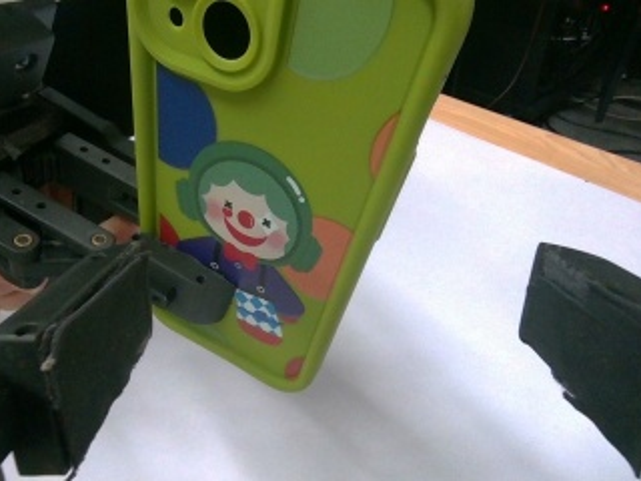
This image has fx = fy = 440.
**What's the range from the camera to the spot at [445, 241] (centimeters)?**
35.4 cm.

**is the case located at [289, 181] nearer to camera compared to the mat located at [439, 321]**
Yes.

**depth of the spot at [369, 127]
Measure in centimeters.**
9.7 cm.

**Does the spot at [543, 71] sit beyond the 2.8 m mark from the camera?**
No.

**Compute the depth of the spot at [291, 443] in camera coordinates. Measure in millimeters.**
239 mm.

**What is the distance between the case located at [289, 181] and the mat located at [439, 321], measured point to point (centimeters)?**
21.5 cm.

